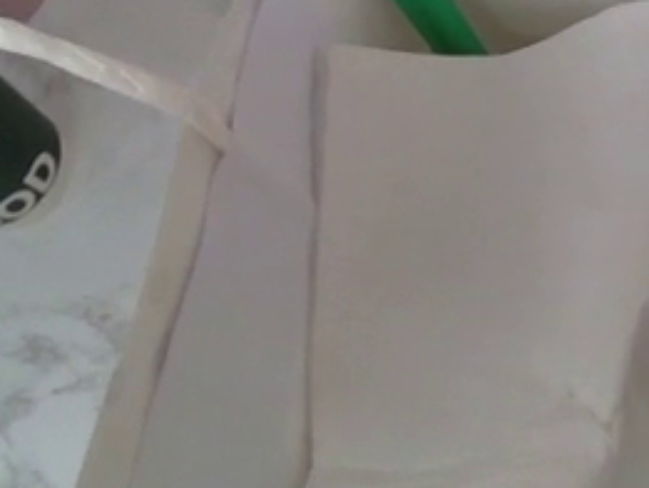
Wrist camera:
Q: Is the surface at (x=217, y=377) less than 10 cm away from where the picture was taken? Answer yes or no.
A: No
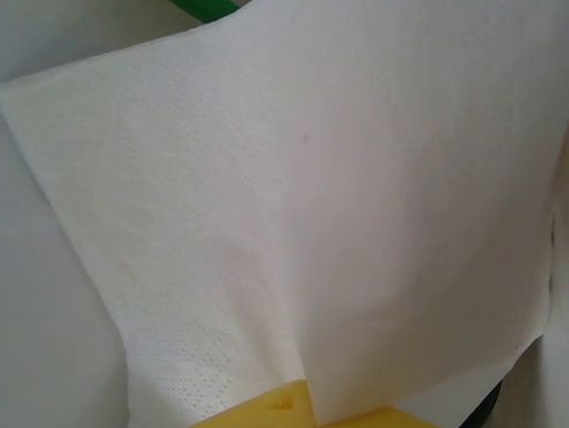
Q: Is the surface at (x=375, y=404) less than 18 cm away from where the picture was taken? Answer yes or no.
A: Yes
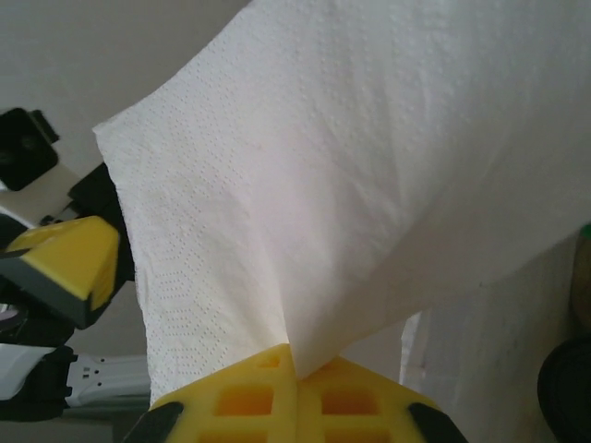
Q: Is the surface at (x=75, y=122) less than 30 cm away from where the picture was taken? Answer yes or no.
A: No
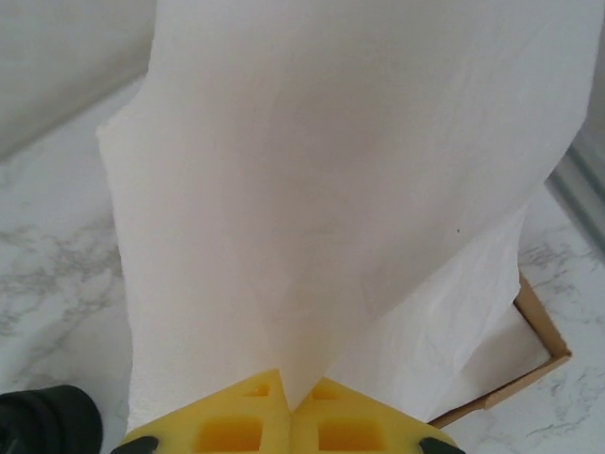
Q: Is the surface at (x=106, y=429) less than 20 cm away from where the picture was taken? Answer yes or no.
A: No
